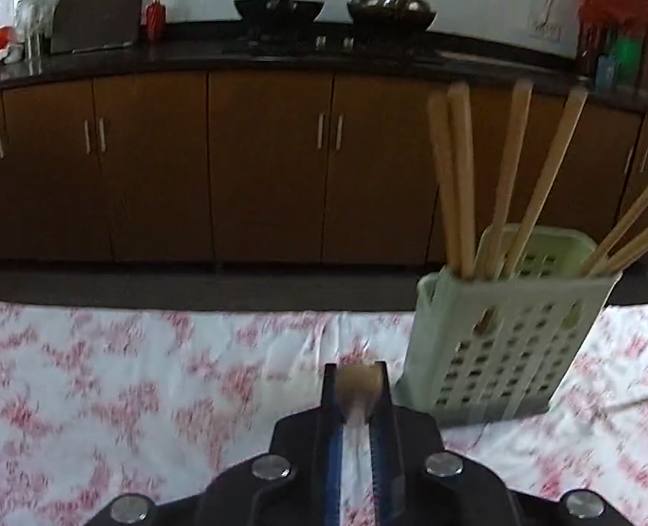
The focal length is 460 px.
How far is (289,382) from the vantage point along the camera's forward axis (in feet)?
1.189

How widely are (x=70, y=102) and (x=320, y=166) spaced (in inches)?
33.37

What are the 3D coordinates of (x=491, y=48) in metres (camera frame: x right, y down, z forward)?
(0.717, -0.941, 1.745)

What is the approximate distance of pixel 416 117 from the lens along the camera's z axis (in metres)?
1.353

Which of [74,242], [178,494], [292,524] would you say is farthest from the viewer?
[74,242]

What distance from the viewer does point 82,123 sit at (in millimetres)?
1273

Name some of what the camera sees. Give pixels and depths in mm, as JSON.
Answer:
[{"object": "floral tablecloth", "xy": [60, 391], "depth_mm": 324}]

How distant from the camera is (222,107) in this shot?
4.260ft

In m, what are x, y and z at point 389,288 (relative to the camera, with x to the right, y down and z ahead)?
(0.227, 0.088, 1.581)

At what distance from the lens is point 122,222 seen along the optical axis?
4.790 feet

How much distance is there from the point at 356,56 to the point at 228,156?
505 mm

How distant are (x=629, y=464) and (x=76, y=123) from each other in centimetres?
156.2

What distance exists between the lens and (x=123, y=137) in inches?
51.61

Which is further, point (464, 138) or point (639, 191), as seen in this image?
point (639, 191)

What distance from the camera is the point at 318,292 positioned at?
1544mm

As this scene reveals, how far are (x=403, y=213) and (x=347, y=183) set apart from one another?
22.3 cm

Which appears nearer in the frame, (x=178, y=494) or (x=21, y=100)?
(x=178, y=494)

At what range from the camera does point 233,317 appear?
431mm
